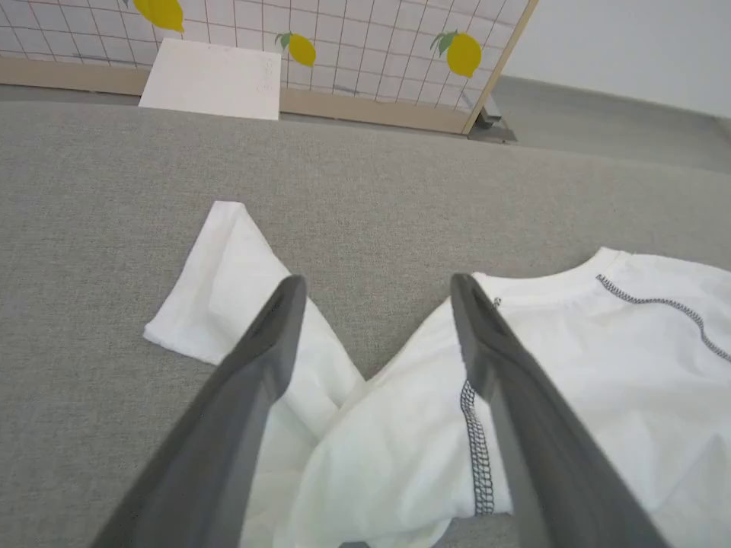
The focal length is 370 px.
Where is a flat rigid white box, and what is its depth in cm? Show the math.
Position in the image: (210, 78)
Edges: (150, 72), (279, 85)
Apparent size = √((279 - 150)² + (85 - 72)²) = 130 px
Real size ≈ 22.0 cm
Depth = focal length × real size / apparent size = 370 × 22.0 / 130 = 62.6 cm
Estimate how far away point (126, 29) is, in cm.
64.8
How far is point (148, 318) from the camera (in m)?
0.199
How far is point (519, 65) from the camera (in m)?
0.991
